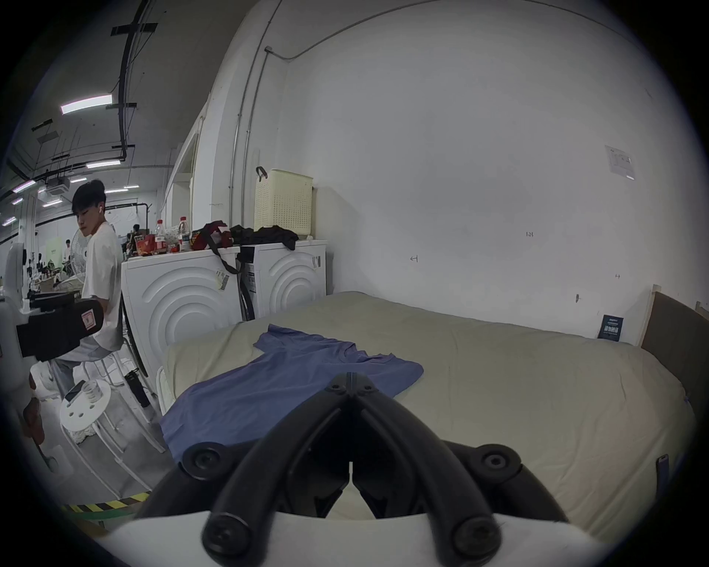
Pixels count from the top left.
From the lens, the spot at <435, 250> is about 44 inches away.
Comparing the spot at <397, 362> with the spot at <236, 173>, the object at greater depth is the spot at <236, 173>.
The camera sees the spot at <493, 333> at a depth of 31 inches.
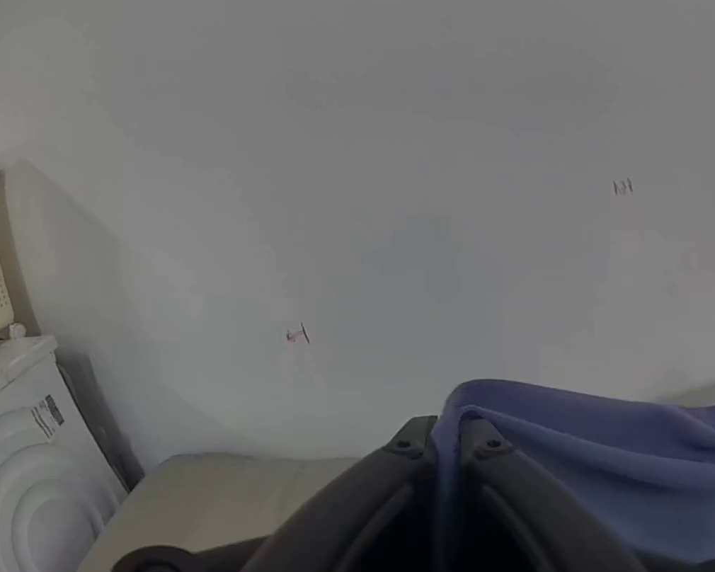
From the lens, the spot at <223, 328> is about 32 inches away.
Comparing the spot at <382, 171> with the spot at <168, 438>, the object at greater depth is the spot at <168, 438>.
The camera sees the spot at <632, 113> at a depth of 21 inches.
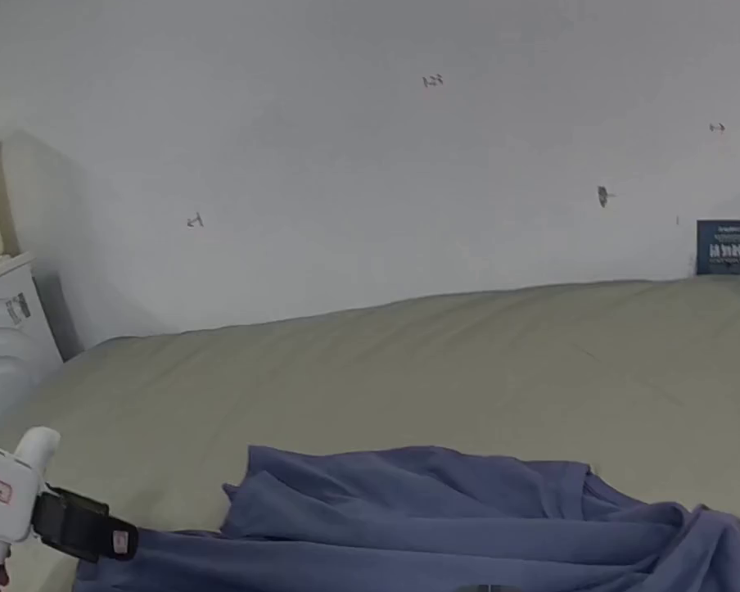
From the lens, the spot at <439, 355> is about 27 inches away.
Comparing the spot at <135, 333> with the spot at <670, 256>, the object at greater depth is the spot at <135, 333>.
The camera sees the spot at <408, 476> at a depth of 16 inches.
